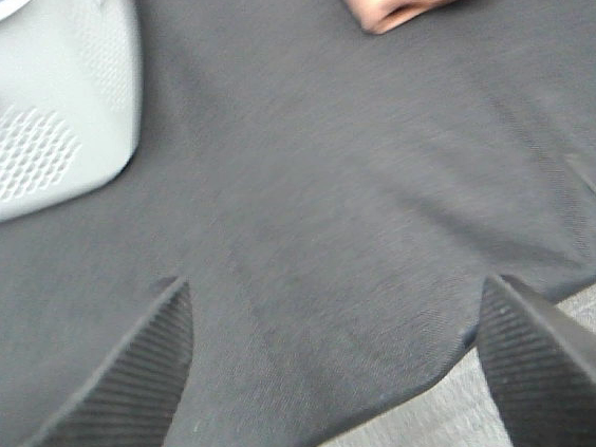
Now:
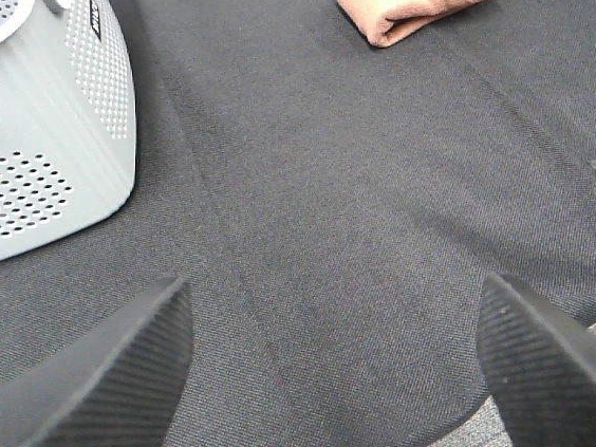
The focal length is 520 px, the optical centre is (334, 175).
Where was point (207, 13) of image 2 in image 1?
out of view
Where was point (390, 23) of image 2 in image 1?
[386, 11]
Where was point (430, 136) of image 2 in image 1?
[418, 123]
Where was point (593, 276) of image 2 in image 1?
[558, 261]
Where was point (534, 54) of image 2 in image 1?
[522, 49]
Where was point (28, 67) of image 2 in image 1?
[38, 36]
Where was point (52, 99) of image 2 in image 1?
[59, 68]
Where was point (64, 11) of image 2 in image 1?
out of view
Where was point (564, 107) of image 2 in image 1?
[546, 102]
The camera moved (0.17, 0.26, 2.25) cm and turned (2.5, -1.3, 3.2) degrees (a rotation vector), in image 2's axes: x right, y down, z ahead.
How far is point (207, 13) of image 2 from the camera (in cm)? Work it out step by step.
Match in image 1: out of view, so can't triangulate
Depth by eye ≈ 61.8 cm
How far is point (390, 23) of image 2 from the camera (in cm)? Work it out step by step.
Match in image 1: (386, 11)
Lens distortion: small
With the camera's turn undone = (386, 11) rotated by (-2.5, 1.3, -3.2) degrees = (389, 32)
Disparity in y = 32 - 23 = 9 px, too small to triangulate
Depth by eye ≈ 53.4 cm
